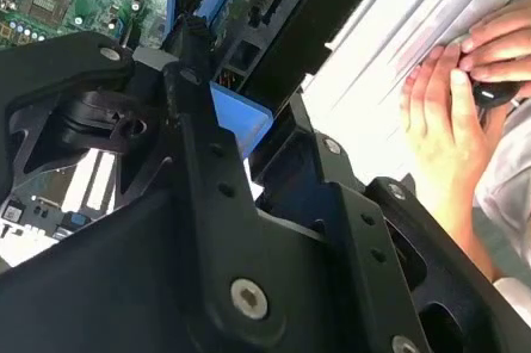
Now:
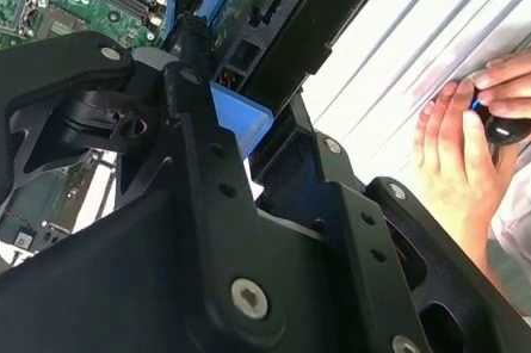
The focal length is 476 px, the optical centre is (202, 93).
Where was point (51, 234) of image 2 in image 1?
[41, 208]
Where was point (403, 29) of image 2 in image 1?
out of view
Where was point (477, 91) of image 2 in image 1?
[463, 55]
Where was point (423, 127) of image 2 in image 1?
[408, 91]
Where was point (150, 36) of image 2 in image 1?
[135, 6]
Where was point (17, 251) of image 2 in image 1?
[6, 223]
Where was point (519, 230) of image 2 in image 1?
[502, 196]
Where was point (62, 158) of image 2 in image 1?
on the gripper
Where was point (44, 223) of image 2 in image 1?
[34, 197]
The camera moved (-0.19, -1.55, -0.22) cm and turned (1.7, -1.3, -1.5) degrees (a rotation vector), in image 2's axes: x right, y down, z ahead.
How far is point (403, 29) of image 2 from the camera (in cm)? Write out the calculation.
In image 1: out of view, so can't triangulate
Depth by eye ≈ 45.3 cm
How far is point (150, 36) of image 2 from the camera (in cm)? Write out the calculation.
In image 1: (135, 6)
Lens distortion: small
With the camera's turn undone = (135, 6) rotated by (-1.7, 1.3, 1.5) degrees = (148, 19)
Shift in y = 19 - 36 = -17 px
Pixels from centre = 19 - 93 = -74 px
Depth = (focal length * move down - pixels from centre * move ahead) / shift = (476 * (-1.55) - (-74) * (-0.22)) / (-17) = (-737.8 - 16.28) / (-17) = -754.08 / (-17) = 44.4 cm
